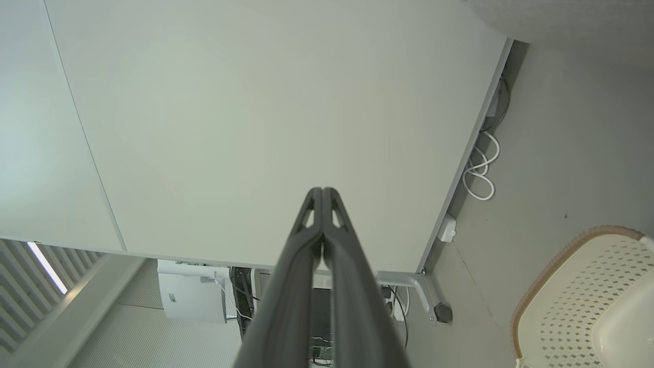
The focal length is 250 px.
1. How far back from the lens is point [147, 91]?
About 652 mm.
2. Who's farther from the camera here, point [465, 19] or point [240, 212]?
Point [240, 212].
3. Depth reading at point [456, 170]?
About 771 mm.
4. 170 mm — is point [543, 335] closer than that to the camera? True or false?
False.
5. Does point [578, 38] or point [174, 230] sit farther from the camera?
Point [174, 230].
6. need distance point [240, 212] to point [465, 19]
About 841 mm.
